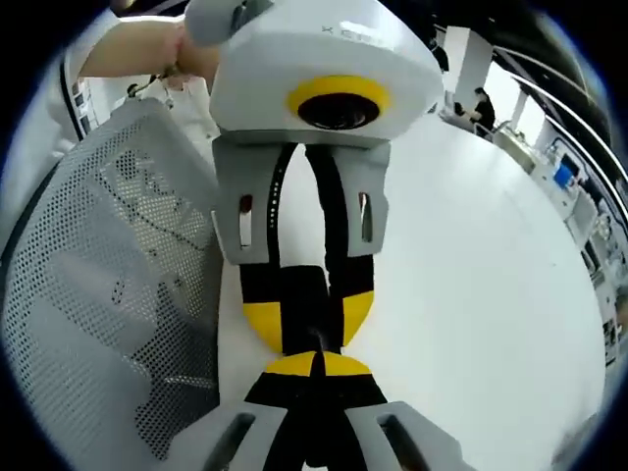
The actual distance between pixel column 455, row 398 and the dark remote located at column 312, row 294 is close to 16.0 centimeters.
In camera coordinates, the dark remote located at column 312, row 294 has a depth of 15.1 centimeters.
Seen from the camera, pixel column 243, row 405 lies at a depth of 5.3 centimeters.
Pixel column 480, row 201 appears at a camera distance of 28.1 centimeters.
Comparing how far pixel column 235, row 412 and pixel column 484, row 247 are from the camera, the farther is pixel column 484, row 247.
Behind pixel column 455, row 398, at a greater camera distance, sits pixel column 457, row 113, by 166.2 centimeters.
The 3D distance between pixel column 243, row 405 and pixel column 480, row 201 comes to 42.0 centimeters.
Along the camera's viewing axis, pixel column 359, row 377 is 7.5 centimeters out.
